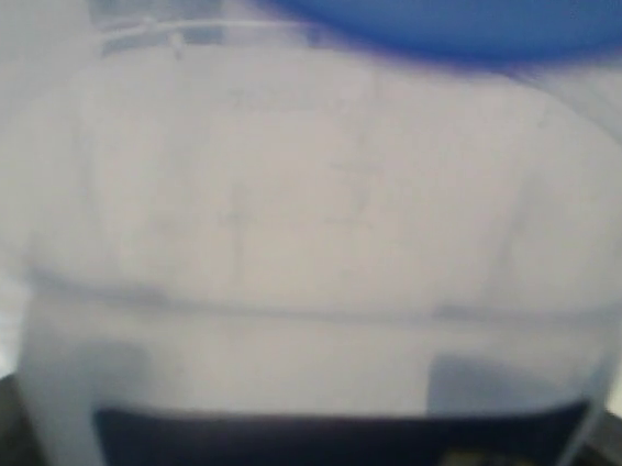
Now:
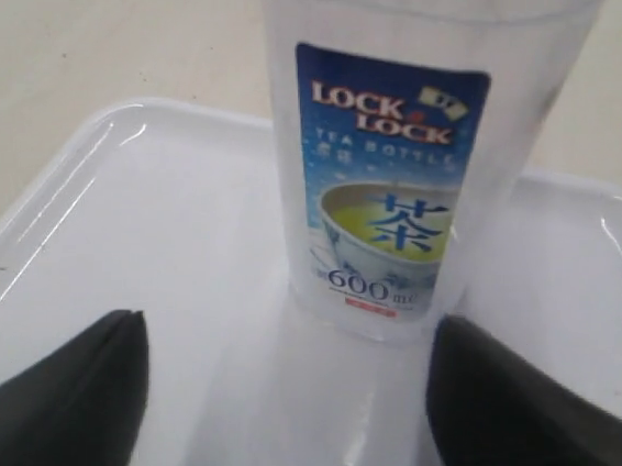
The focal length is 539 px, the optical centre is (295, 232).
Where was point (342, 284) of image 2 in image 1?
out of view
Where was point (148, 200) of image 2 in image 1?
out of view
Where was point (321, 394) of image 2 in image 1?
out of view
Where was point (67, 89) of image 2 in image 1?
out of view
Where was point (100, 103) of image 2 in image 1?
out of view
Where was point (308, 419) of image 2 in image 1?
out of view
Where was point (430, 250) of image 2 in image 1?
out of view
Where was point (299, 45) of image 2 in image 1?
moved
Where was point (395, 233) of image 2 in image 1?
out of view
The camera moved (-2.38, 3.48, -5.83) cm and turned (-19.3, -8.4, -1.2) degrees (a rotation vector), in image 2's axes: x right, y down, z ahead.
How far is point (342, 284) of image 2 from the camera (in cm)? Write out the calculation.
Match in image 1: out of view, so can't triangulate
Estimated depth ~ 16.9 cm
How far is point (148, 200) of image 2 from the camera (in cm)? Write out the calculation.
Match in image 1: out of view, so can't triangulate
Estimated depth ~ 24.1 cm
